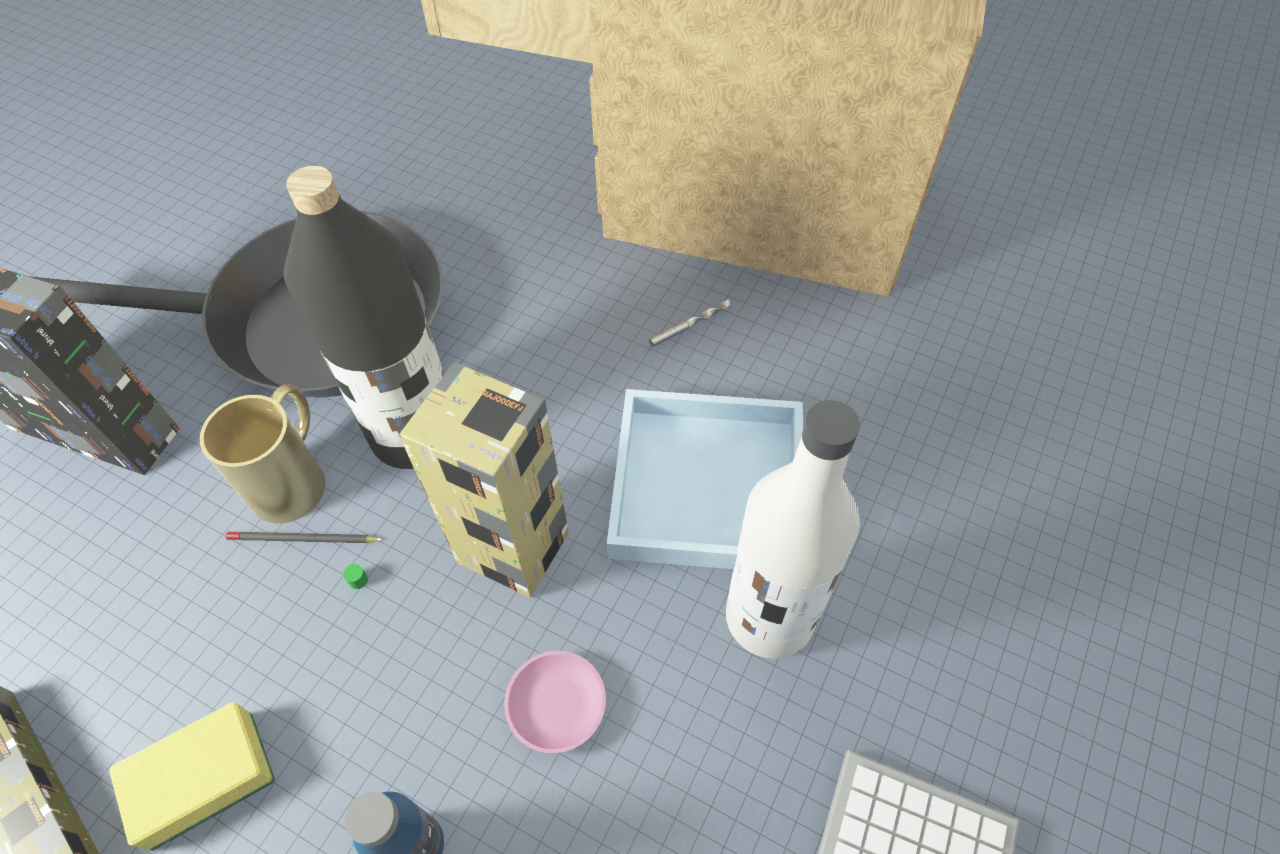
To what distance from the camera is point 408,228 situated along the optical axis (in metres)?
0.934

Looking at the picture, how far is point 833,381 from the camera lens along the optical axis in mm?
876

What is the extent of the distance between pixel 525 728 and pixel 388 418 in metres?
0.282

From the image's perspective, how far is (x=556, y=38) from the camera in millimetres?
816

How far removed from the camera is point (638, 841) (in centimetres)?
65.1

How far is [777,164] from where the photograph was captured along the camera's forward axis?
0.835 m

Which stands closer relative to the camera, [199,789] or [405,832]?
[405,832]

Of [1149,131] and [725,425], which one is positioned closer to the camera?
[725,425]

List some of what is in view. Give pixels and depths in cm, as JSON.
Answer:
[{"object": "pen", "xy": [300, 537], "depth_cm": 78.0}, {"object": "tray", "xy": [693, 473], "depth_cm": 81.6}]

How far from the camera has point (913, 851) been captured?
630 mm

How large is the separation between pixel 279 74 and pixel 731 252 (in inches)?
26.27

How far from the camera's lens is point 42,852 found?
615mm

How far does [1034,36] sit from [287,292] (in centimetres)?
101.7

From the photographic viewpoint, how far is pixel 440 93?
3.696ft

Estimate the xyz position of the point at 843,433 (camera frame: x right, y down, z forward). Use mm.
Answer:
(113, 4, 487)

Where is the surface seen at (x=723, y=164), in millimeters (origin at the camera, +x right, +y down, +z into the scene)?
(81, -256, 853)

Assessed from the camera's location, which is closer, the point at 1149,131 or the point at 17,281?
the point at 17,281

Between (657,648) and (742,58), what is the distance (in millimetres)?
508
